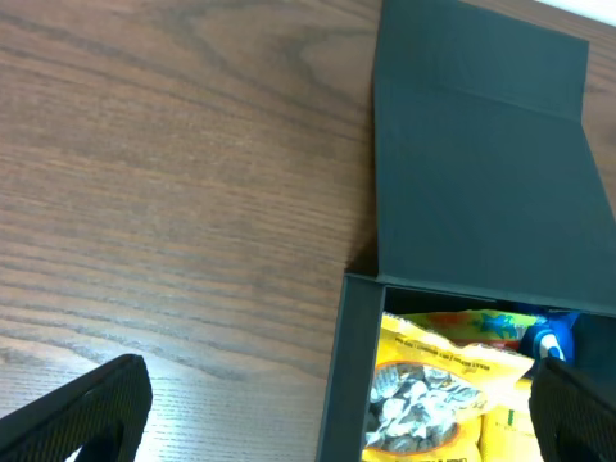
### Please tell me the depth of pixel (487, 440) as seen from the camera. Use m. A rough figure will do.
0.28 m.

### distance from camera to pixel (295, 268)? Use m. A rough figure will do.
0.32 m.

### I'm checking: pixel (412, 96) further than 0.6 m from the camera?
No.

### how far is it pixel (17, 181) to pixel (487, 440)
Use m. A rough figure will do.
0.36 m.

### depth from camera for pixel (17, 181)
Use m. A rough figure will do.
0.29 m.

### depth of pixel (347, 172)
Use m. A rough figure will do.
0.33 m.

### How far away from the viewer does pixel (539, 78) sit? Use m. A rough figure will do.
0.35 m.

